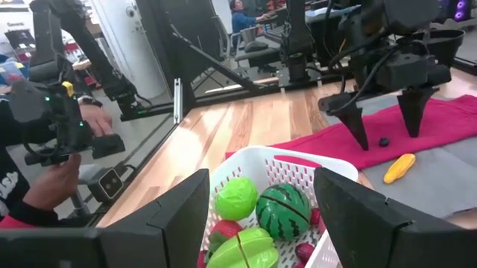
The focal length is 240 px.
From this vantage point, how far off is the green ball at 237,200? Answer in a sentence.
The green ball at 237,200 sits 26.4 centimetres from the camera.
Depth reading at the striped watermelon at 283,208? Answer in a sentence.
The striped watermelon at 283,208 has a depth from the camera of 25.4 centimetres.
Quick one: is the striped watermelon at 283,208 under 8 centimetres wide?
Yep
distance the green ball at 237,200 and the striped watermelon at 283,208
Answer in a sentence.
The actual distance between the green ball at 237,200 and the striped watermelon at 283,208 is close to 5.0 centimetres.
